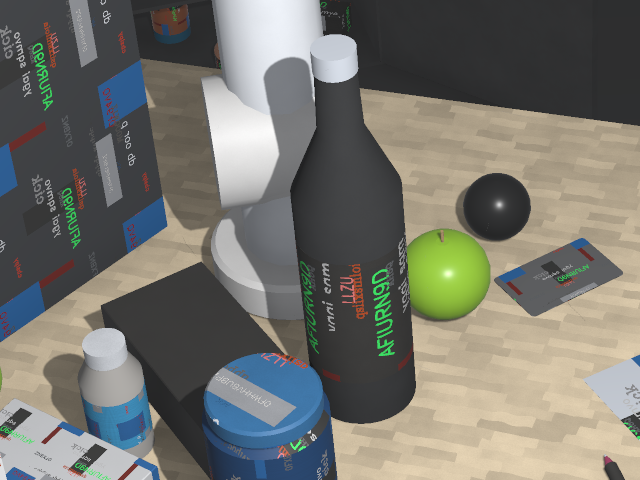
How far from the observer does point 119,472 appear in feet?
4.440

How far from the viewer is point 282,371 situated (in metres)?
1.337

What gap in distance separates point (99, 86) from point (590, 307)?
40.6 centimetres

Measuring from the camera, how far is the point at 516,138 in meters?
1.728

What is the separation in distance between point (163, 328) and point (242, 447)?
21.8cm

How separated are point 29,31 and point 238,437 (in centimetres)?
35.8

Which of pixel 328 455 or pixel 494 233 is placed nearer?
pixel 328 455

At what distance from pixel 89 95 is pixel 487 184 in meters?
0.314

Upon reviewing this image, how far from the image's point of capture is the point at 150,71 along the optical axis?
6.063ft

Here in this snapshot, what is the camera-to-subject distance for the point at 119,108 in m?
1.574

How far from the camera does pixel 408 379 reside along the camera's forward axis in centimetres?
148.1

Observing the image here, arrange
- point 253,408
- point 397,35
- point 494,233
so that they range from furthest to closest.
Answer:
point 397,35 > point 494,233 > point 253,408

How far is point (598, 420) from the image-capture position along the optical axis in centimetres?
146.6

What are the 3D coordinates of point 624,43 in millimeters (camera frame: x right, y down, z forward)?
(435, -281, 2945)

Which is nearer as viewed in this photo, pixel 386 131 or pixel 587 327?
pixel 587 327

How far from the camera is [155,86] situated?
1829mm

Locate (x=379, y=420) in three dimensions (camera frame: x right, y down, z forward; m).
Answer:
(0.043, 0.130, 1.482)
